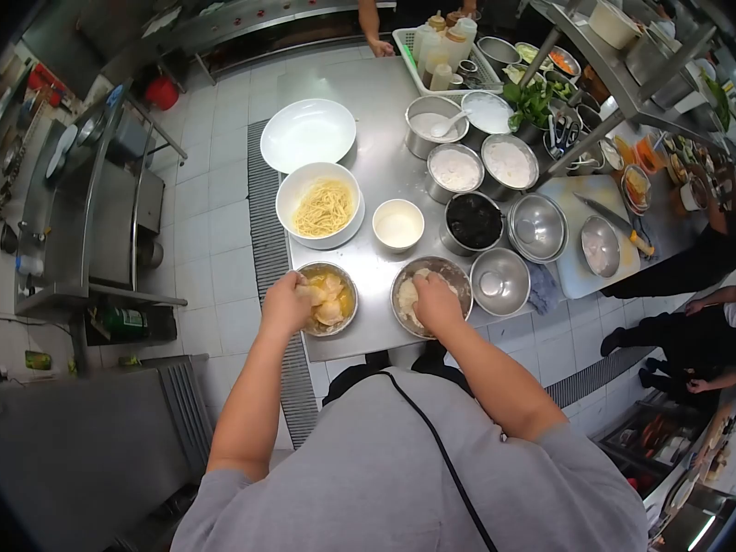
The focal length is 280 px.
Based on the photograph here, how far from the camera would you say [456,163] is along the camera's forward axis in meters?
0.653

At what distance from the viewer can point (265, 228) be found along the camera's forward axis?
154.0 cm

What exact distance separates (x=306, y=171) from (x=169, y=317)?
1419 millimetres

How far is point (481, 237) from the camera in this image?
580 millimetres

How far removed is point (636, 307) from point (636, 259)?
152.7 cm

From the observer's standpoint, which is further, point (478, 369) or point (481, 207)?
point (481, 207)

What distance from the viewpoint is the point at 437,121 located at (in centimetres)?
66.0

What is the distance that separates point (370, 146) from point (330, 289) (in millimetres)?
406

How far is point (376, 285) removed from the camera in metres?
0.662

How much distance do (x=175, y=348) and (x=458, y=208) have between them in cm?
171.2

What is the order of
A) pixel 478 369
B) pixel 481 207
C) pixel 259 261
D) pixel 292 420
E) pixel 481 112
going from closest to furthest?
pixel 478 369
pixel 481 207
pixel 481 112
pixel 292 420
pixel 259 261

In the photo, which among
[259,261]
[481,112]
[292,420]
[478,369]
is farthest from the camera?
[259,261]

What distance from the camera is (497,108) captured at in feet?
2.043

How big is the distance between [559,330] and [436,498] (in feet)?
5.510

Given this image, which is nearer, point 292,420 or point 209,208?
point 292,420

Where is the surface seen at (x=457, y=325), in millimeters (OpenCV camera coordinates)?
(168, 93, 509)

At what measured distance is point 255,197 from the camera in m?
1.579

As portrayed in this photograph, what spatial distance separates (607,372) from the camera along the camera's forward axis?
1.429 meters

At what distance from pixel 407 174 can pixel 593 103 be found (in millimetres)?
864

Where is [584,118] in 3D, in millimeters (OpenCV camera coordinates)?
(702, -513, 609)

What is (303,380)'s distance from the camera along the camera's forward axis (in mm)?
1426

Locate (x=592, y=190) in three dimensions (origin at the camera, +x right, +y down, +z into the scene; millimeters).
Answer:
(711, -269, 659)

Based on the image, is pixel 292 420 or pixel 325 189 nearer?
pixel 325 189
